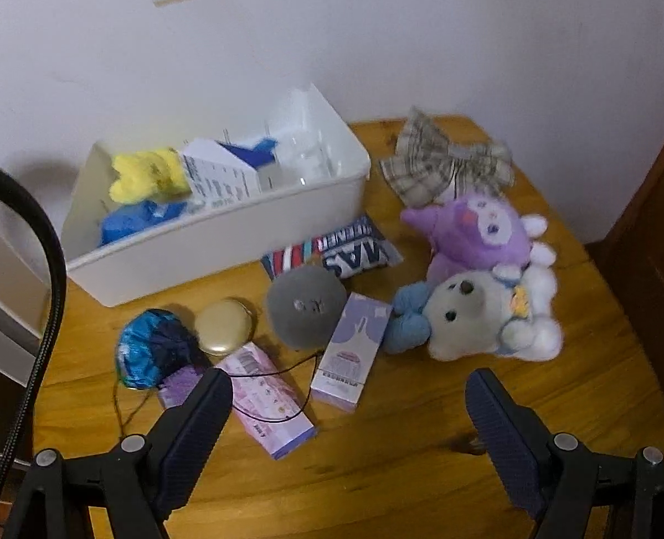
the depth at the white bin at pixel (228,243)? 28.6 cm
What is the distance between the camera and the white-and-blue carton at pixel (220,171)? 31.7 cm
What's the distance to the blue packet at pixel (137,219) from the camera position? 30.3 cm
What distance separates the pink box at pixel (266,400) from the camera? 22.9 cm
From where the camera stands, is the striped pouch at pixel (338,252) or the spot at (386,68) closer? The striped pouch at pixel (338,252)
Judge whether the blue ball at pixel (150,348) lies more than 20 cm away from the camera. Yes
